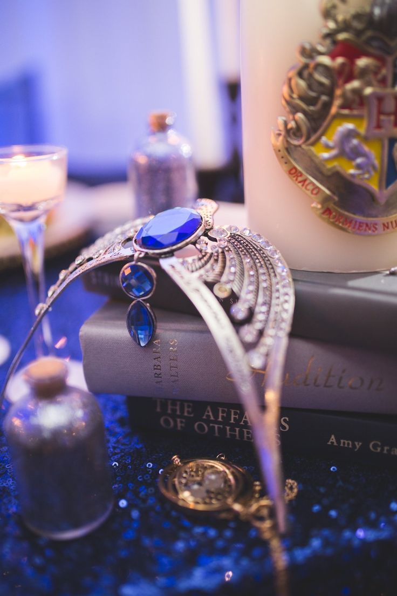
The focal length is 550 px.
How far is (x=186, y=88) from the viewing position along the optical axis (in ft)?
4.40

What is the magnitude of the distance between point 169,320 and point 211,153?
2.63 ft

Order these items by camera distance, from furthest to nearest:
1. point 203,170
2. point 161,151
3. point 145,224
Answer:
point 203,170 → point 161,151 → point 145,224

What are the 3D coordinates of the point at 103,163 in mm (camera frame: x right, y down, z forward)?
(-274, -388, 1591)

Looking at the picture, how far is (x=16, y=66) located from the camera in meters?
1.51

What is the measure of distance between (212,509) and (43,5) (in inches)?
61.8

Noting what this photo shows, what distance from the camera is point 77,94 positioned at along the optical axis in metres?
1.58

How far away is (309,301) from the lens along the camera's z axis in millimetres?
358

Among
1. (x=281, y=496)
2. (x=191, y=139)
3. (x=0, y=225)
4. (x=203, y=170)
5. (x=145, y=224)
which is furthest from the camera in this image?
(x=191, y=139)

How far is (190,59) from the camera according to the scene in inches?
49.9

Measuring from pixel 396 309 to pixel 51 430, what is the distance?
0.71 ft

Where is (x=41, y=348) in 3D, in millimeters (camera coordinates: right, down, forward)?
(-153, 49, 536)

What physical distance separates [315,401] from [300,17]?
25cm

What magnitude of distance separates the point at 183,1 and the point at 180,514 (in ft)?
4.08

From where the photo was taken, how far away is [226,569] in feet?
0.96

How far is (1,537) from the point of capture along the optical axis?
0.32m

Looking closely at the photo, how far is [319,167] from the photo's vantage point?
364 mm

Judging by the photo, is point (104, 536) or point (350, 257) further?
point (350, 257)

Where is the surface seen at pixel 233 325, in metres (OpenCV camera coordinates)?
(0.02, 0.02, 0.39)

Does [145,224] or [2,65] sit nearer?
[145,224]

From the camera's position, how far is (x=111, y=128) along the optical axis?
1572 mm

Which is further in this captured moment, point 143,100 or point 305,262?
point 143,100

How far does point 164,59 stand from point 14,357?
1.11m
